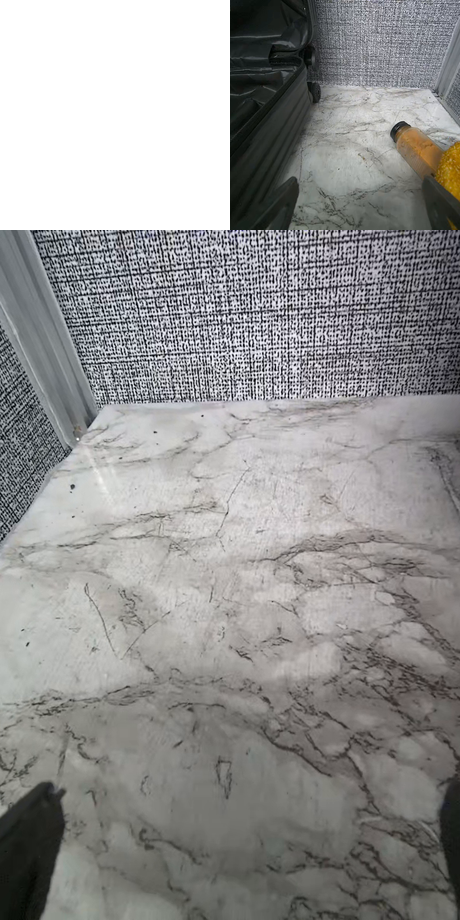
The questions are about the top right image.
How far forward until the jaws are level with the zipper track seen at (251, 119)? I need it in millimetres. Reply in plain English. In the gripper's forward direction, the gap from the tips to the zipper track seen at (251, 119) measures 53 millimetres.
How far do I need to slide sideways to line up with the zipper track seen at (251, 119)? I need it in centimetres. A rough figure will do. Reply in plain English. Laterally, the zipper track seen at (251, 119) lies away from the gripper tips by 12 centimetres to the left.
